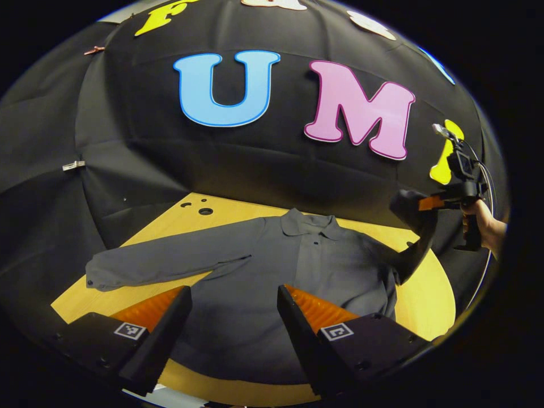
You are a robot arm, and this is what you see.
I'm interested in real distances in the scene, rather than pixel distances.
dist point (221, 239) to point (191, 244): 8.8 centimeters
proximity winner point (103, 129) vs point (264, 300): point (264, 300)
point (238, 100) or point (341, 319) nearer camera: point (341, 319)
point (292, 75) camera range: 39.0 centimeters
point (221, 239) depth estimate: 49.7 centimeters
point (191, 244) z-depth: 45.5 centimeters
